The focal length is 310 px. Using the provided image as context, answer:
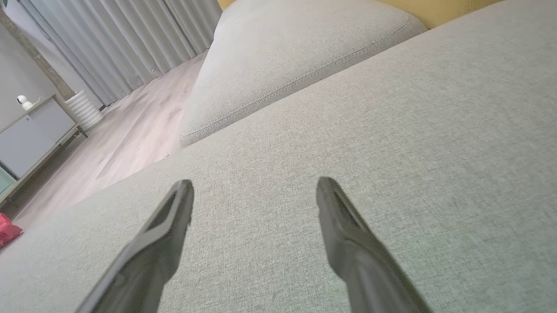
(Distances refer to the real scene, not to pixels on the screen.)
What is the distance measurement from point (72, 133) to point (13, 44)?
114.3cm

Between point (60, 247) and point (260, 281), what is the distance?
0.320m

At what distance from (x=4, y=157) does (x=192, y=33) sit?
91.83 inches

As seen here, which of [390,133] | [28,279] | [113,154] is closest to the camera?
[390,133]

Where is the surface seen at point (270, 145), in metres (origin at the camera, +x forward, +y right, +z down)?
(0.327, -0.010, -0.011)

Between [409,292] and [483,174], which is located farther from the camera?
[483,174]

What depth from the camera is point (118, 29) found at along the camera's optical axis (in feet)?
11.248

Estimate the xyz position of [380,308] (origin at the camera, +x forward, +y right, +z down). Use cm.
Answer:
(6.6, 2.1, 3.2)

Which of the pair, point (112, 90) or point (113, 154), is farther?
point (112, 90)

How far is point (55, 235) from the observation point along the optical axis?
40.3cm

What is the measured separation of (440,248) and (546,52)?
215 millimetres

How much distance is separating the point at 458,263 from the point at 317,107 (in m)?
0.227

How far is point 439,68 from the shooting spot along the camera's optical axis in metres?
0.315

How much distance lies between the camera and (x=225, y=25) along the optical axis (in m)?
1.599

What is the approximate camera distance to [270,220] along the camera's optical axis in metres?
0.237

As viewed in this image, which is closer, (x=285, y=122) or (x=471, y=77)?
(x=471, y=77)

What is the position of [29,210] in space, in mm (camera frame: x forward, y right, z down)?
(1879, -1681, 365)

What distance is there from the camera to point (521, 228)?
165 millimetres

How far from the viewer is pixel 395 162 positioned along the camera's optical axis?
233 millimetres

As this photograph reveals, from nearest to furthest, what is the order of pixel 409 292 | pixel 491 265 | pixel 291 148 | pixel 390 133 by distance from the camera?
pixel 409 292, pixel 491 265, pixel 390 133, pixel 291 148

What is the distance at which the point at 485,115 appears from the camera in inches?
9.25

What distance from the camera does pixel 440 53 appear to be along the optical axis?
343mm

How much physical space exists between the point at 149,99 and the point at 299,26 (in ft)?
8.108
